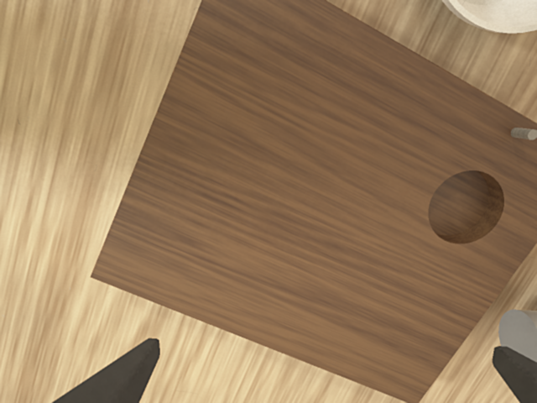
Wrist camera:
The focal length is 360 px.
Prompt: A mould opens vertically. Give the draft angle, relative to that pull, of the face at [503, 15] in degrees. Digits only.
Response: 34

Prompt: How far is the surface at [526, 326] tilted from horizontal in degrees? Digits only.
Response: 90

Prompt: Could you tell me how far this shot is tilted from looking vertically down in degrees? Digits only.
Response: 16

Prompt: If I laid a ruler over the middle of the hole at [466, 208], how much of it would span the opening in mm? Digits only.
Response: 38

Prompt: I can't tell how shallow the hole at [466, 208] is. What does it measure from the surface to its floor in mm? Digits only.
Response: 12

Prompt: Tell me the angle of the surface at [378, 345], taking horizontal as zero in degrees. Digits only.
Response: 0

